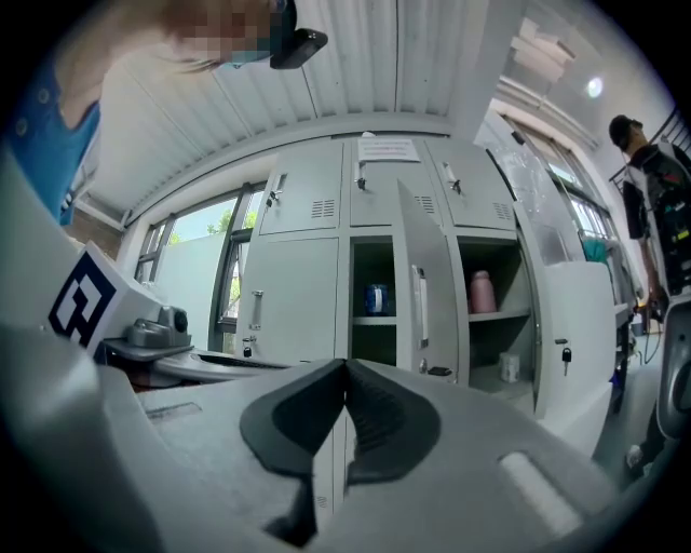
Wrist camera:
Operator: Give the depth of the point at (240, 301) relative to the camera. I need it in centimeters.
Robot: 42.2cm
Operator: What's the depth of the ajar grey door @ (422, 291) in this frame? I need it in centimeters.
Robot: 21.0cm
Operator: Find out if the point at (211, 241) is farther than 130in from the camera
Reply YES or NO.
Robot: NO
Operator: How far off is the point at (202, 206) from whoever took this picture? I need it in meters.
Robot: 1.761m
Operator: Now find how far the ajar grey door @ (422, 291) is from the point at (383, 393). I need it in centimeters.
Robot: 16.9cm
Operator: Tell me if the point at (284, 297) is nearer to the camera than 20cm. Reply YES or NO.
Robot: NO
